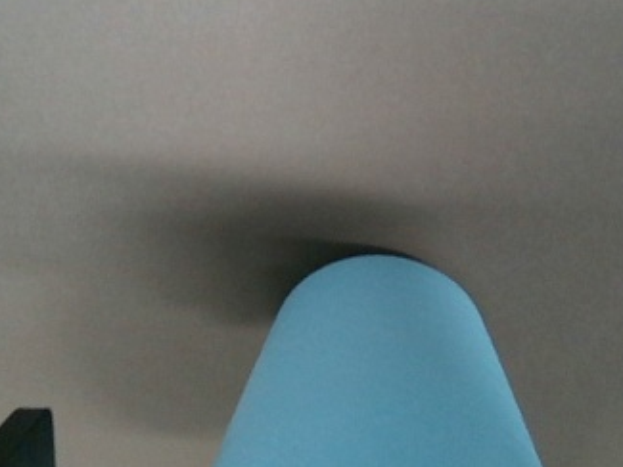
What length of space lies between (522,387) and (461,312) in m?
0.05

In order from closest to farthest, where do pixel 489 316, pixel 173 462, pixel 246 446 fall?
pixel 246 446 → pixel 489 316 → pixel 173 462

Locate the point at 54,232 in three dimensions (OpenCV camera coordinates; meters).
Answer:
(-0.069, 0.000, 0.201)

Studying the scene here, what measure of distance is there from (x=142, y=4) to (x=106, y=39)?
0.50 inches

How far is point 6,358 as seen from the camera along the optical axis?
0.23 metres

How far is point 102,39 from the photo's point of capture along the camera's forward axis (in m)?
0.17

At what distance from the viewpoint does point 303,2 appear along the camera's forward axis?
6.41 inches

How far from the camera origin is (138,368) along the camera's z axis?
0.733 feet

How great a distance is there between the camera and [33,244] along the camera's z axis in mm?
203

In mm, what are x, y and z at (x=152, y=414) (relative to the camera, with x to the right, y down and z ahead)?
(-49, 55, 232)

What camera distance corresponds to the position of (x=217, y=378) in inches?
8.76

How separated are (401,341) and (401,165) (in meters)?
0.04

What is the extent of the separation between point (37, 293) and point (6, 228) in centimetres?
2.2

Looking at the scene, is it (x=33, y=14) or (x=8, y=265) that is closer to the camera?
(x=33, y=14)

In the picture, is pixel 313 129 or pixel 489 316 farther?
pixel 489 316

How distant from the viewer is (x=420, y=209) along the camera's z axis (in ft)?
0.61

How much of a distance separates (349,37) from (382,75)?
0.01 meters

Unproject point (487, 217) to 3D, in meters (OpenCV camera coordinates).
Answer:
(0.044, -0.004, 0.187)

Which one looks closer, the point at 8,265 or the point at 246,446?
the point at 246,446

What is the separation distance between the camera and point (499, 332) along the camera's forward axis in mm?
205

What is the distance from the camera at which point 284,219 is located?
0.19 meters

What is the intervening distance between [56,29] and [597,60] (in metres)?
0.12

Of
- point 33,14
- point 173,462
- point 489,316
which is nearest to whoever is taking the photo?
point 33,14
